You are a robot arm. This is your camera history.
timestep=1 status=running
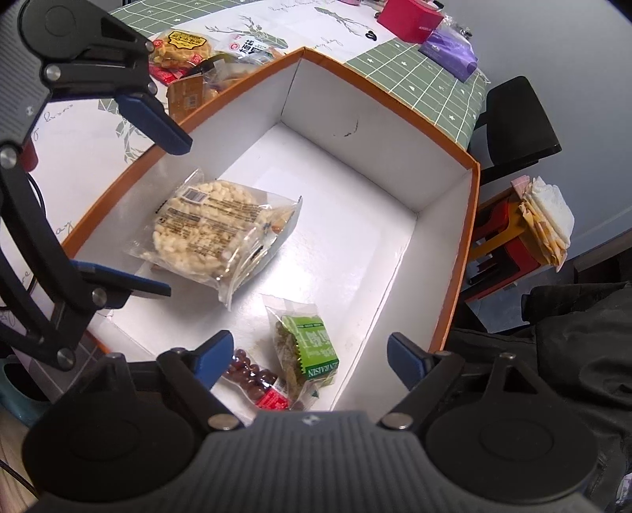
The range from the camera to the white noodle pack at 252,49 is 35 centimetres.
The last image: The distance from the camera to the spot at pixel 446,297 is 19 centimetres.
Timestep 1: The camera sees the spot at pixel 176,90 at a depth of 24 centimetres.
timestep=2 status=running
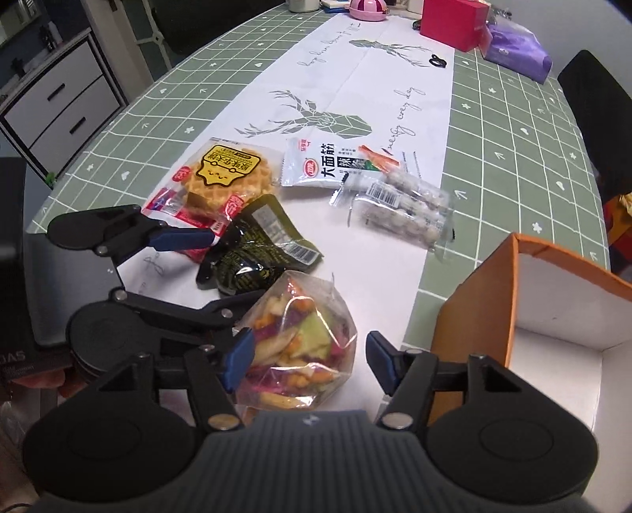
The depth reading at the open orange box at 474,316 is 14 centimetres.
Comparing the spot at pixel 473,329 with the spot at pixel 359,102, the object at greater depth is the spot at pixel 359,102.
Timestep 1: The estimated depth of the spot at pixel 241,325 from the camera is 24 centimetres.
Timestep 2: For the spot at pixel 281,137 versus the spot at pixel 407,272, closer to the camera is the spot at pixel 407,272.
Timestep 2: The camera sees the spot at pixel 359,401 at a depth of 20 centimetres.
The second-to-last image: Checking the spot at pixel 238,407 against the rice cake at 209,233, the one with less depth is the rice cake at 209,233.
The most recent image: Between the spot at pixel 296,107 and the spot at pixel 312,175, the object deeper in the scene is the spot at pixel 296,107.
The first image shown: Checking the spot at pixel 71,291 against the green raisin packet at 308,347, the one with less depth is the spot at pixel 71,291.
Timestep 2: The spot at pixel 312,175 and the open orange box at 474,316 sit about 18 centimetres from each other.
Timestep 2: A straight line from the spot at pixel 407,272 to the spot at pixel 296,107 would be 25 centimetres long.
